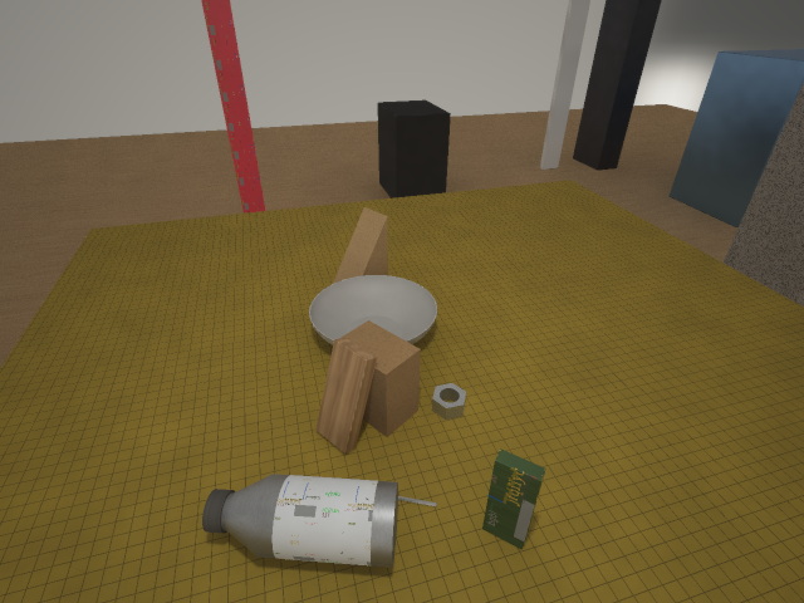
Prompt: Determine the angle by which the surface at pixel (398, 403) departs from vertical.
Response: 0 deg

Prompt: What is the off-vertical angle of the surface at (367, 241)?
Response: 34 deg

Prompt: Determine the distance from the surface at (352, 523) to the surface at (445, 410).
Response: 0.165 m

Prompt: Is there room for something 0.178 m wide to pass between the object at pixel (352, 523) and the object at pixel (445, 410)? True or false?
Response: false

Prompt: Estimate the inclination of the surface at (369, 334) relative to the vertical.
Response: 90 deg

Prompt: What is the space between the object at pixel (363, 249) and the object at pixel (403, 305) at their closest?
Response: 0.019 m

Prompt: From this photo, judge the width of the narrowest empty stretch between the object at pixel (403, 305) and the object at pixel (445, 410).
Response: 0.057 m

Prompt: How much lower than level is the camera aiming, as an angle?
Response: 34 deg

